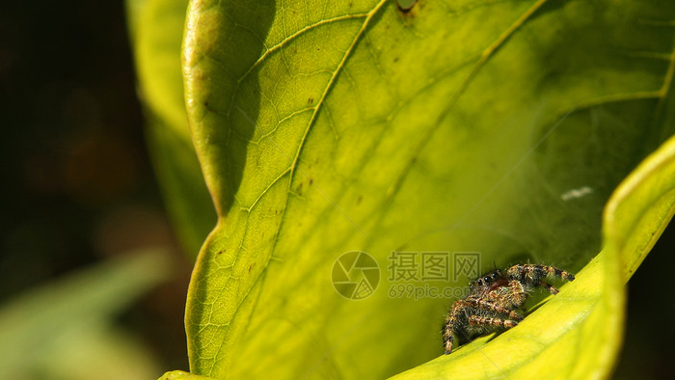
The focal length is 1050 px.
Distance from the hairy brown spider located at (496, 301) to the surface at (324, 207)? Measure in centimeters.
2.1
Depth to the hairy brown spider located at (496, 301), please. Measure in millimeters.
104
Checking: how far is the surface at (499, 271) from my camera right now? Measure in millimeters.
110
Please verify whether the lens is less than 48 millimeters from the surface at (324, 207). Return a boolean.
False
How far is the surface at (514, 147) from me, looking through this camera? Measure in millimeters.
100
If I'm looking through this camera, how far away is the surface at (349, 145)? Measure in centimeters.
9.3
